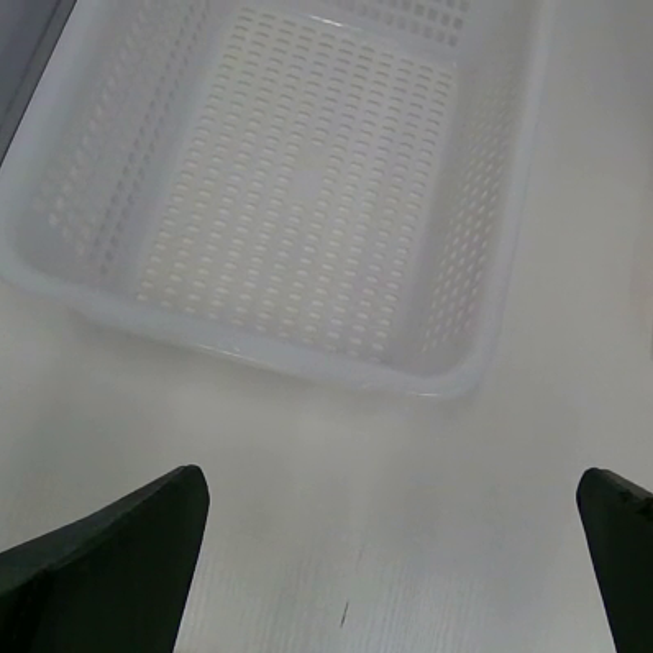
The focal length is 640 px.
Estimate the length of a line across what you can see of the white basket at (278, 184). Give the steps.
Real size: about 26.5 cm
Opposite edges: (24, 120), (520, 205)
Size in the image = sqrt((520 - 24)^2 + (205 - 120)^2) = 503 px
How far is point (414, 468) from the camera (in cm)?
42.2
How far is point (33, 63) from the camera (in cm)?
47.4
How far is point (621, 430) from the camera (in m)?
0.458
